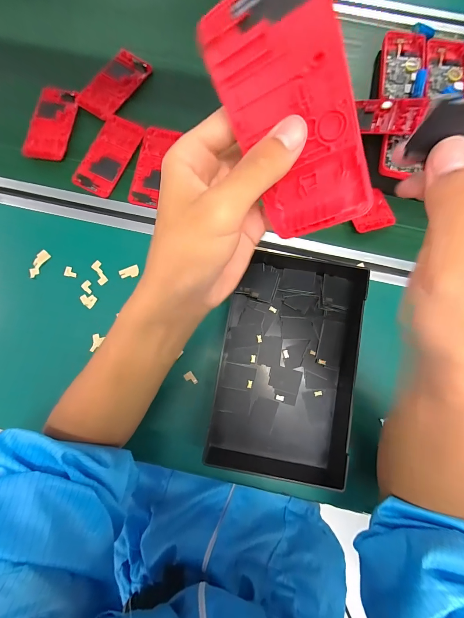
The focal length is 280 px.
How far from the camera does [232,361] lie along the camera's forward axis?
0.373 meters

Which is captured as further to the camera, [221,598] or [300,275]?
[300,275]

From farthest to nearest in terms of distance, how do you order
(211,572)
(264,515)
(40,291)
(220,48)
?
(40,291) > (264,515) > (211,572) > (220,48)

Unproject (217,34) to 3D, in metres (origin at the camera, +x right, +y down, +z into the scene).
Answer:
(-0.007, -0.134, 0.138)

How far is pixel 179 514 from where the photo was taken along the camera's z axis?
38.2 cm

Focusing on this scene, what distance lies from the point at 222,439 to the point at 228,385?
0.067 meters

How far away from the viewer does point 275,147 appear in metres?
0.146

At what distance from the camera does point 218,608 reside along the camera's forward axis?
25.8 centimetres

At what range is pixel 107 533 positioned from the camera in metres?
0.256

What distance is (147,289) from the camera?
185mm

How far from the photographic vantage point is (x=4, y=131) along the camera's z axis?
50.2 cm

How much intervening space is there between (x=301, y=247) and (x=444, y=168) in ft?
0.730

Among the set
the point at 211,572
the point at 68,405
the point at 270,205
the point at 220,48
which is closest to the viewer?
the point at 220,48

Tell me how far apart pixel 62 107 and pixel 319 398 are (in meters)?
0.580

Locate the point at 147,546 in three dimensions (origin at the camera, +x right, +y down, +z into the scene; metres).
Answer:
(-0.110, 0.308, 0.366)

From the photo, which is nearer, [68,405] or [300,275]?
[68,405]

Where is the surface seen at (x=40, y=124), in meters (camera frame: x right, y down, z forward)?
(-0.301, -0.290, 0.444)

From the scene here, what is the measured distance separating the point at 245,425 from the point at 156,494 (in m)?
0.186

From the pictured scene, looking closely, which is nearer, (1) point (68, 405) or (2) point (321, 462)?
(1) point (68, 405)

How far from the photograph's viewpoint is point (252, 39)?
13.6 centimetres

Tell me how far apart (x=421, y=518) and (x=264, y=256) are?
31.7 centimetres

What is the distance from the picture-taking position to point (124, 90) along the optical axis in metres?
0.435

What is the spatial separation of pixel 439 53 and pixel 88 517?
74.9 centimetres
